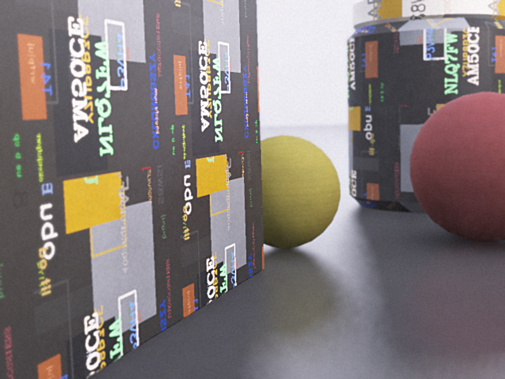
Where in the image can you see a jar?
(412, 83)

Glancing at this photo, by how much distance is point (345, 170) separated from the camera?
629 millimetres

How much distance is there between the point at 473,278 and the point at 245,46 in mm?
98

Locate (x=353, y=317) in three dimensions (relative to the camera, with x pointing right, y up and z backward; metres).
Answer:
(0.026, -0.032, -0.185)

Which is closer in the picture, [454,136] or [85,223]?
[85,223]

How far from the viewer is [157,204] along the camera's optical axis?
172mm

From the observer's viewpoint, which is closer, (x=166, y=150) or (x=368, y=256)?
(x=166, y=150)

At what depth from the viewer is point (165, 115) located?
17.5 cm

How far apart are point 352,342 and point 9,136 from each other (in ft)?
0.29

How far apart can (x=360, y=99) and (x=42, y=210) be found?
0.869 ft

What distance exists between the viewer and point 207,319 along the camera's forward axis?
0.612ft

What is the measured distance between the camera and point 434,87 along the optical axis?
349 mm

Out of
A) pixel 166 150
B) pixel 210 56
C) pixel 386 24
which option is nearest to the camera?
pixel 166 150

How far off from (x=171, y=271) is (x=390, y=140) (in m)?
0.21

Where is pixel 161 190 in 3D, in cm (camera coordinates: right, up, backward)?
(-2.2, 0.0, -17.4)

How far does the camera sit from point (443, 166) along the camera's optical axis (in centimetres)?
26.2

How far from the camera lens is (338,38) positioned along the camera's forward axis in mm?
2562

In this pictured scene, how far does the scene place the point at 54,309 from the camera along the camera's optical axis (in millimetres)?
136
